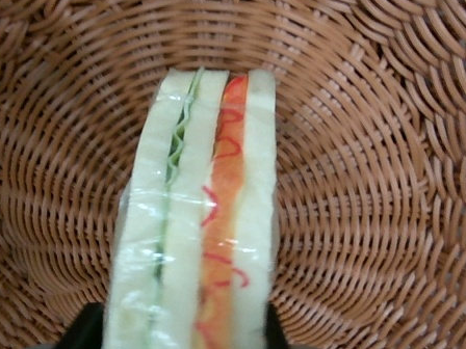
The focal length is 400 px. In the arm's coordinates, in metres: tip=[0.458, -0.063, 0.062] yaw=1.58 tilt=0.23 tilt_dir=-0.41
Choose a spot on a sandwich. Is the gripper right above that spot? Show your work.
Sandwich: at (193, 268)
Where the gripper would land: (197, 255)
Gap right in the picture ≈ 0.009 m
Gap up in the picture ≈ 0.039 m, after correcting for the viewing angle (in raw pixels, the point is below the landing spot)
Picture right, in the arm's axes = (cos(yaw), sin(yaw)) = (cos(1.58), sin(1.58)) = (-0.009, 1.000)
Picture up, in the arm's axes = (-sin(yaw), cos(yaw)) = (-1.000, -0.009)
Move = gap right × picture right + gap up × picture up = 0.009 × (-0.009, 1.000) + 0.039 × (-1.000, -0.009) = (-0.039, 0.009) m
Goal = tip + move = (0.458, -0.063) + (-0.039, 0.009) = (0.419, -0.054) m
Distance to move = √((-0.039)² + 0.009²) = 0.040 m
Lined up (within 0.02 m)? 0.040 ≥ 0.02, so no
